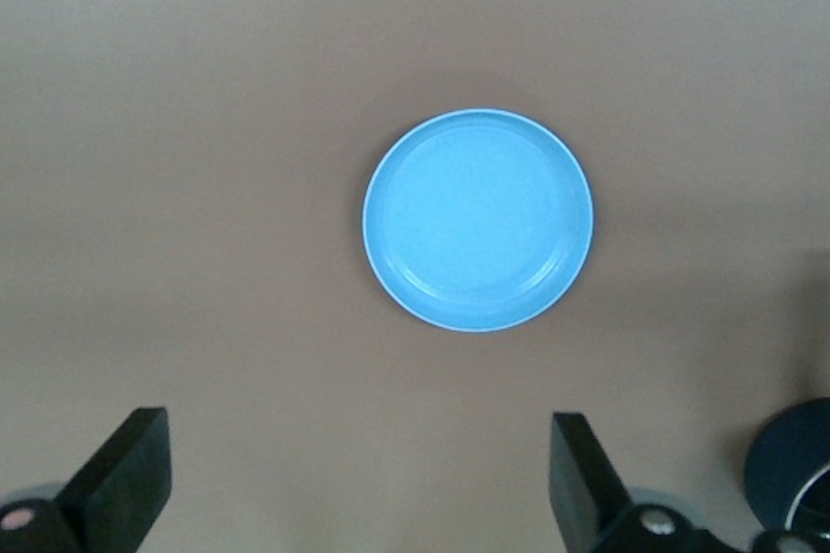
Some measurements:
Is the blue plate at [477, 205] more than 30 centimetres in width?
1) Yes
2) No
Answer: 2
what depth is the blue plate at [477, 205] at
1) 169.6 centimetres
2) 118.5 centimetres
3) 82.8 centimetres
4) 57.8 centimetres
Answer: 4
